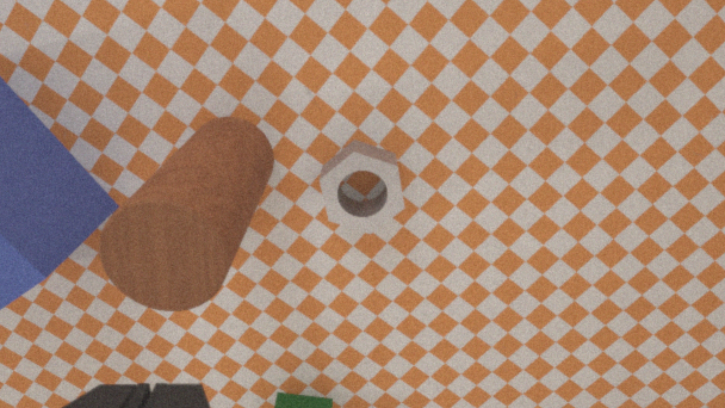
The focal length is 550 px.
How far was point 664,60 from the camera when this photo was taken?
0.724 feet

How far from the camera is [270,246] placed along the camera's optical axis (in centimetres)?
25.4

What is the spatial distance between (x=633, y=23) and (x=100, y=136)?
0.221 meters

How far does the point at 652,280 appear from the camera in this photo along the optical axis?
0.261 metres

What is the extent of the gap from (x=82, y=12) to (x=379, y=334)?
0.191 m

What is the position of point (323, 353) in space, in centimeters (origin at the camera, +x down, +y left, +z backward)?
(7.5, 2.0, -27.8)

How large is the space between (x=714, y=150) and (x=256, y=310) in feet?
0.710

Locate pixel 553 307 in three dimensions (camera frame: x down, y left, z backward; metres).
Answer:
(0.050, -0.092, -0.267)

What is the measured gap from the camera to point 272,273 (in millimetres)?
260

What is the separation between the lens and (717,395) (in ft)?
0.945

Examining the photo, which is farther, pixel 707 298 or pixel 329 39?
pixel 707 298

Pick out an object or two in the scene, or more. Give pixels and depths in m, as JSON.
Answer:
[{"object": "nut", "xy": [358, 209], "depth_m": 0.236}, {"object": "cylinder", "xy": [189, 217], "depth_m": 0.150}]

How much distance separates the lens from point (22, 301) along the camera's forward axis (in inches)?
10.48

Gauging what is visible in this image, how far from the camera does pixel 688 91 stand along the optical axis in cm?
22.5

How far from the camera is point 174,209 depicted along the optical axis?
0.149 metres

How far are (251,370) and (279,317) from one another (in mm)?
36

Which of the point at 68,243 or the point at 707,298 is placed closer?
the point at 68,243
